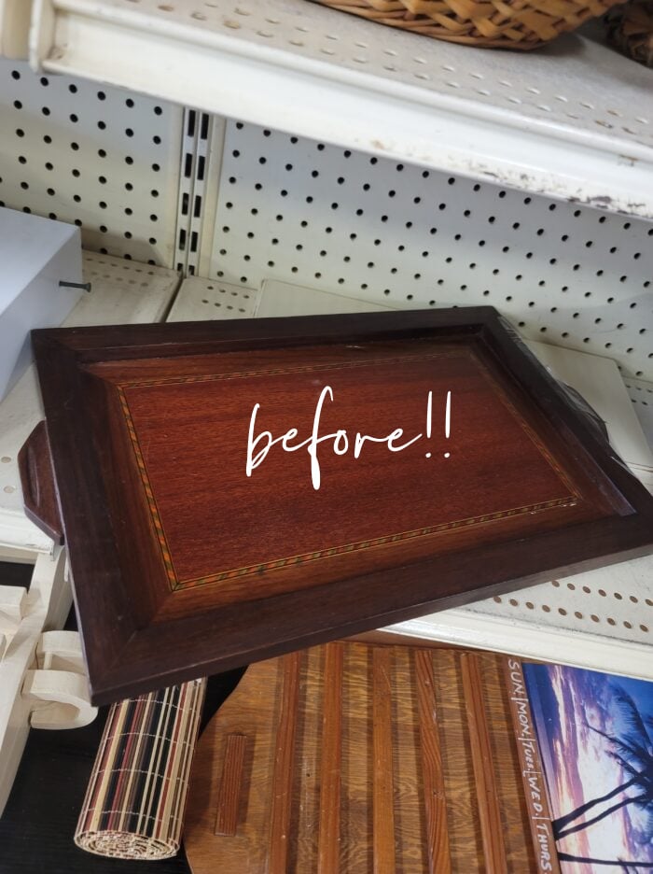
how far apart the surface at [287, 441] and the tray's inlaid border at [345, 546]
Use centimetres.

roughly 11.6 cm

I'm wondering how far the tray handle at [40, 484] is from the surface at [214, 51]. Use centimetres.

Approximately 35.5 cm.

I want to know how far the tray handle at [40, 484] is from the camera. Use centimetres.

That's 66.1 cm.

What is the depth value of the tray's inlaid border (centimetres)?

Its depth is about 64.9 cm.

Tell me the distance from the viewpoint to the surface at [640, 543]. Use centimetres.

I'd say 72.7 cm.

